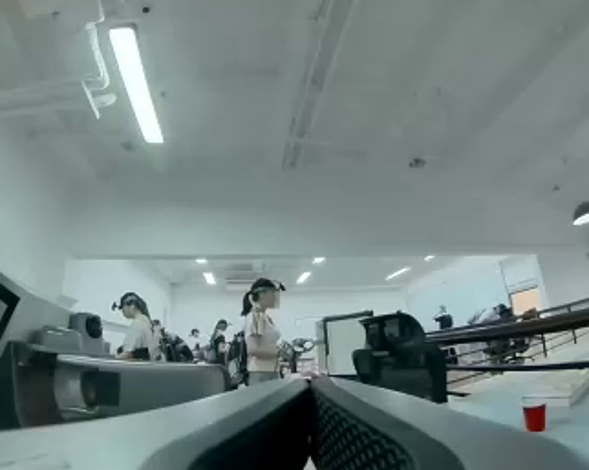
Where along the depth axis is the red cup at <535, 416>, counting from the camera?
A: 48 cm
B: 72 cm
Answer:
A
does pixel <227, 6> sit further than 120 cm away from the lens
A: No
B: Yes
Answer:
B
What's the camera's distance to pixel <372, 22>?
A: 215 cm
B: 433 cm
Answer:
A
Measure the straight-line distance from pixel <372, 22> to pixel <227, 6>.
A: 128 cm
B: 31 cm
C: 63 cm
D: 262 cm
Answer:
A
So how far is the red cup at <535, 416> from pixel <520, 83>?
A: 383 cm
B: 747 cm
Answer:
A
Please report how much more distance separates the camera from pixel <505, 185> than from pixel <447, 8>.
A: 455 cm
B: 140 cm
C: 252 cm
D: 820 cm
Answer:
C
Taking pixel <220, 2> as the closer one, how much farther is pixel <520, 83>?
A: 74 cm
B: 156 cm
C: 35 cm
Answer:
A
